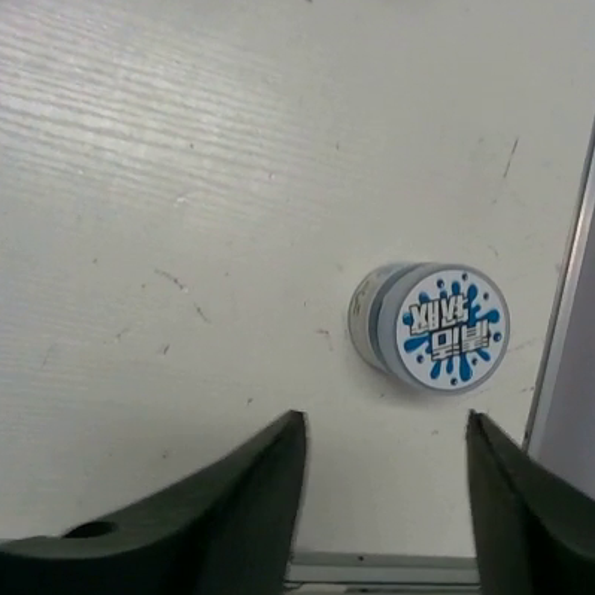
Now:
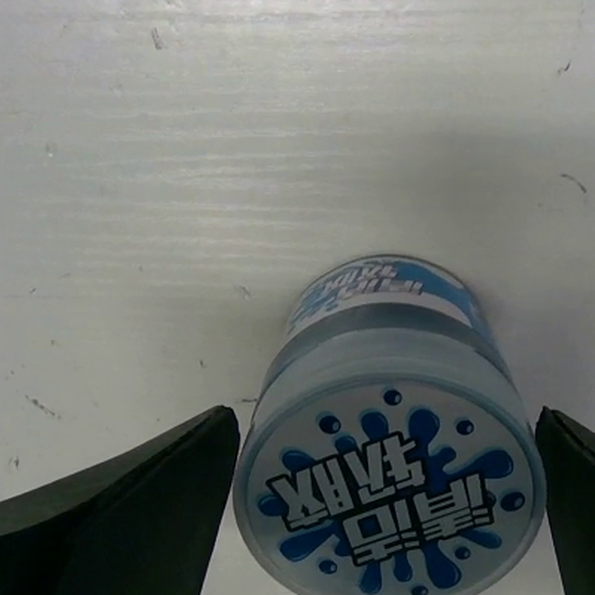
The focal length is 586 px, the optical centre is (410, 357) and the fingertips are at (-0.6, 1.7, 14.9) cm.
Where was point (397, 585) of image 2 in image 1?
[445, 375]
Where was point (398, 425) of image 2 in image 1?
[463, 290]
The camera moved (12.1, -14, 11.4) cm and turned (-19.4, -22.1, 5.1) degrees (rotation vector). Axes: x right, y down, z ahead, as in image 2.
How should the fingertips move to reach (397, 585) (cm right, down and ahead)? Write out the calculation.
Match in image 1: (445, 375)
Lens distortion: small
Without the rotation = (445, 375) rotated by (19.4, 22.1, -5.1) degrees = (692, 143)
Parallax in y = 143 - 585 = -442 px
Pixels from centre = 143 - 357 = -214 px
Depth = (focal length * move down - pixels from centre * move ahead) / parallax = (586 * (-14) - (-214) * 11.4) / (-442) = (-8204 - (-2439.6)) / (-442) = -5764.4 / (-442) = 13.0 cm
Right of the camera = (x - centre x) * depth / focal length = (397 - 410) * 13.0 / 586 = -0.3 cm
Down from the camera = (y - centre y) * depth / focal length = (585 - 357) * 13.0 / 586 = 5.1 cm
Offset = (right, down, depth) - fingertips = (-0.3, 5.1, 13.0) - (-0.6, 1.7, 14.9) = (0.3, 3.4, -1.9) cm
Between the fingers? maybe
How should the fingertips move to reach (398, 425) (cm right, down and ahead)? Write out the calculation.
Match in image 1: (463, 290)
Lens distortion: small
Without the rotation = (463, 290) rotated by (19.4, 22.1, -5.1) degrees = (717, 28)
Parallax in y = 28 - 425 = -397 px
Pixels from centre = 28 - 357 = -329 px
Depth = (focal length * move down - pixels from centre * move ahead) / parallax = (586 * (-14) - (-329) * 11.4) / (-397) = (-8204 - (-3750.6)) / (-397) = -4453.4 / (-397) = 11.2 cm
Right of the camera = (x - centre x) * depth / focal length = (398 - 410) * 11.2 / 586 = -0.2 cm
Down from the camera = (y - centre y) * depth / focal length = (425 - 357) * 11.2 / 586 = 1.3 cm
Offset = (right, down, depth) - fingertips = (-0.2, 1.3, 11.2) - (-0.6, 1.7, 14.9) = (0.4, -0.4, -3.7) cm
Between the fingers? no
